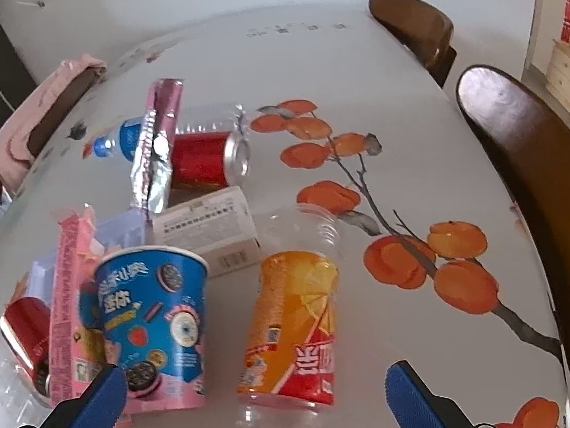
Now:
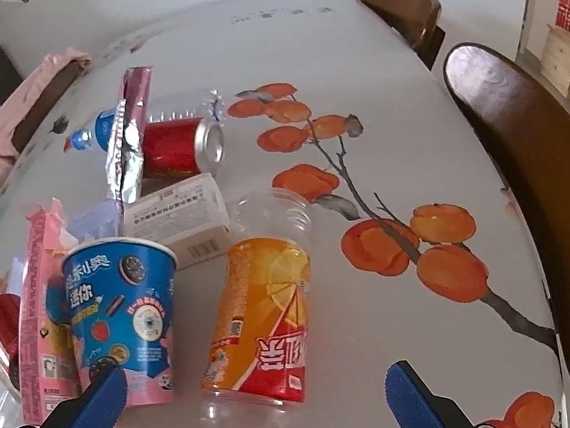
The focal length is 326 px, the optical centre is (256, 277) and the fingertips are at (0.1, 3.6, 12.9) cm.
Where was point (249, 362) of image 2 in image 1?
[286, 367]
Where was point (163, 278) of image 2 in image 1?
[197, 286]
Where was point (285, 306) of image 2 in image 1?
[319, 315]
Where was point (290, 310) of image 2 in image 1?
[323, 319]
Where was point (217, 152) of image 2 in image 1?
[243, 166]
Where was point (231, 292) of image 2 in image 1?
[266, 301]
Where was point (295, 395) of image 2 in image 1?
[327, 398]
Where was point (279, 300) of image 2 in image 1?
[313, 310]
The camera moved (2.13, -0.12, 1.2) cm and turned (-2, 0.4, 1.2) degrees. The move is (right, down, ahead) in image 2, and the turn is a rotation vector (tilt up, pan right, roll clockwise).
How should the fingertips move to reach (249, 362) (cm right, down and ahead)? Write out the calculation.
Same point in image 1: (286, 367)
Lens distortion: small
Corrected for the turn = (286, 367) rotated by (2, -0.4, -1.2) degrees = (285, 354)
Parallax in x = 285 − 249 = 36 px
Pixels from centre = 285 − 256 = 29 px
Depth = (focal length × move right − pixels from centre × move ahead) / parallax = (326 × 2.13 − 29 × 1.2) / 36 = (694.38 − 34.8) / 36 = 659.58 / 36 = 18.3 cm
Right of the camera = (x − centre x) × depth / focal length = (249 − 256) × 18.3 / 326 = -0.4 cm
Down from the camera = (y − centre y) × depth / focal length = (362 − 277) × 18.3 / 326 = 4.8 cm
From the fingertips = (right, down, depth) − fingertips = (-0.4, 4.8, 18.3) − (0.1, 3.6, 12.9) = (-0.5, 1.2, 5.4) cm
Between the fingers? no
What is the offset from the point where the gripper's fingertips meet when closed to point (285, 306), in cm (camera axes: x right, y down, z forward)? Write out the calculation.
Same point in image 1: (319, 315)
Lens distortion: small
Corrected for the turn = (319, 315) rotated by (2, -0.4, -1.2) degrees = (317, 302)
Parallax in x = 317 − 285 = 32 px
Pixels from centre = 317 − 256 = 61 px
Depth = (focal length × move right − pixels from centre × move ahead) / parallax = (326 × 2.13 − 61 × 1.2) / 32 = (694.38 − 73.2) / 32 = 621.18 / 32 = 19.4 cm
Right of the camera = (x − centre x) × depth / focal length = (285 − 256) × 19.4 / 326 = 1.7 cm
Down from the camera = (y − centre y) × depth / focal length = (306 − 277) × 19.4 / 326 = 1.7 cm
From the fingertips = (right, down, depth) − fingertips = (1.7, 1.7, 19.4) − (0.1, 3.6, 12.9) = (1.6, -1.9, 6.5) cm
Between the fingers? no
